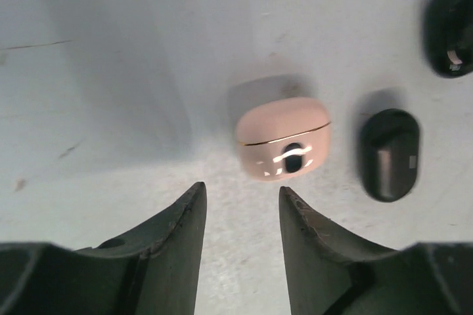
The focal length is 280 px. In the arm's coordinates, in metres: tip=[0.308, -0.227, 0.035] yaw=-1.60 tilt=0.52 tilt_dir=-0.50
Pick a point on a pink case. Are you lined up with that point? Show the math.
Pink case: at (284, 138)
Spot straight below the gripper: (230, 169)
Offset right in the image ~ 0.024 m
Offset up in the image ~ 0.027 m
Image right, in the arm's axes = (cos(yaw), sin(yaw)) = (cos(-1.60), sin(-1.60)) = (-0.029, -1.000)
Image up, in the arm's axes = (-sin(yaw), cos(yaw)) = (1.000, -0.029)
Move = offset right * image right + offset up * image up = 0.024 * (-0.029, -1.000) + 0.027 * (1.000, -0.029) = (0.026, -0.025) m
New position = tip + move = (0.308, -0.227) + (0.026, -0.025) = (0.334, -0.252) m
Distance to move = sqrt(0.026**2 + (-0.025)**2) = 0.036 m
Lined up (within 0.02 m)? 0.036 >= 0.02, so no
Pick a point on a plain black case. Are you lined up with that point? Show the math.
Plain black case: at (389, 154)
Spot straight below the gripper: (230, 169)
Offset right in the image ~ 0.096 m
Offset up in the image ~ 0.009 m
Image right, in the arm's axes = (cos(yaw), sin(yaw)) = (cos(-1.60), sin(-1.60)) = (-0.029, -1.000)
Image up, in the arm's axes = (-sin(yaw), cos(yaw)) = (1.000, -0.029)
Move = offset right * image right + offset up * image up = 0.096 * (-0.029, -1.000) + 0.009 * (1.000, -0.029) = (0.006, -0.096) m
New position = tip + move = (0.308, -0.227) + (0.006, -0.096) = (0.314, -0.323) m
Distance to move = sqrt(0.006**2 + (-0.096)**2) = 0.096 m
Lined up (within 0.02 m)? 0.096 >= 0.02, so no
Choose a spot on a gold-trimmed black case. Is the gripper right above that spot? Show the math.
Gold-trimmed black case: at (468, 31)
Spot straight below the gripper: (230, 169)
Offset right in the image ~ 0.128 m
Offset up in the image ~ 0.078 m
Image right, in the arm's axes = (cos(yaw), sin(yaw)) = (cos(-1.60), sin(-1.60)) = (-0.029, -1.000)
Image up, in the arm's axes = (-sin(yaw), cos(yaw)) = (1.000, -0.029)
Move = offset right * image right + offset up * image up = 0.128 * (-0.029, -1.000) + 0.078 * (1.000, -0.029) = (0.074, -0.130) m
New position = tip + move = (0.308, -0.227) + (0.074, -0.130) = (0.382, -0.357) m
Distance to move = sqrt(0.074**2 + (-0.130)**2) = 0.150 m
Lined up (within 0.02 m)? 0.150 >= 0.02, so no
